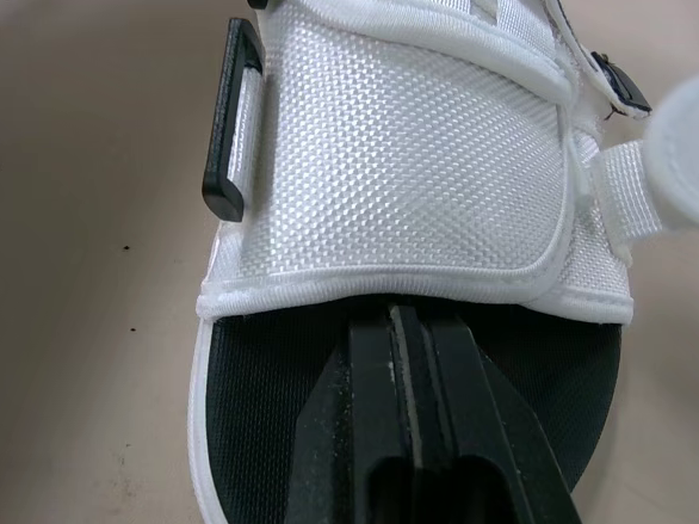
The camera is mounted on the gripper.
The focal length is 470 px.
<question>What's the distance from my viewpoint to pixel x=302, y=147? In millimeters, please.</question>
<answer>82 mm</answer>
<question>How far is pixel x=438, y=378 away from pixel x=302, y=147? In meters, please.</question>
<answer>0.046 m</answer>
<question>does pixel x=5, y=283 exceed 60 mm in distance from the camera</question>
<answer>yes</answer>
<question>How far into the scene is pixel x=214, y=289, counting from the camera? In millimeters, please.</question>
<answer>90 mm</answer>
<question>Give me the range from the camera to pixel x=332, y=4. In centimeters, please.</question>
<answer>8.6 cm</answer>
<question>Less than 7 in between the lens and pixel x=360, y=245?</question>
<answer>yes</answer>
